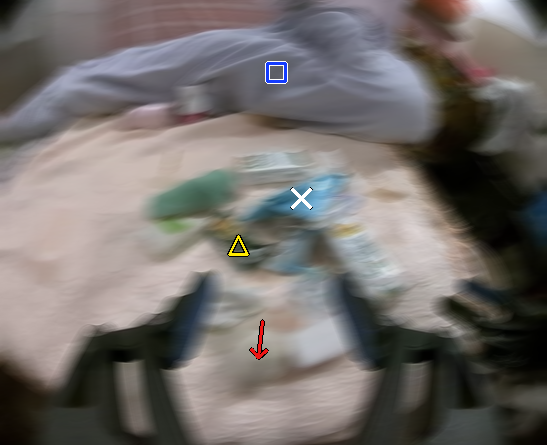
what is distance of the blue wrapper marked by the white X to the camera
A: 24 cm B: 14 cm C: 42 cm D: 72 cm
A
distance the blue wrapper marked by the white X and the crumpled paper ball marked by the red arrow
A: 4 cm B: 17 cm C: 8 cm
B
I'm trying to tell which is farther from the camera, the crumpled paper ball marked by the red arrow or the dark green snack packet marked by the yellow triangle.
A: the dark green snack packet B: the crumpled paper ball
A
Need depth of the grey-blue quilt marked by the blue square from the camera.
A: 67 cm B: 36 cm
B
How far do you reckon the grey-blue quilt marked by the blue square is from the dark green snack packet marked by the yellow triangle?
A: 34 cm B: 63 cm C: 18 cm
A
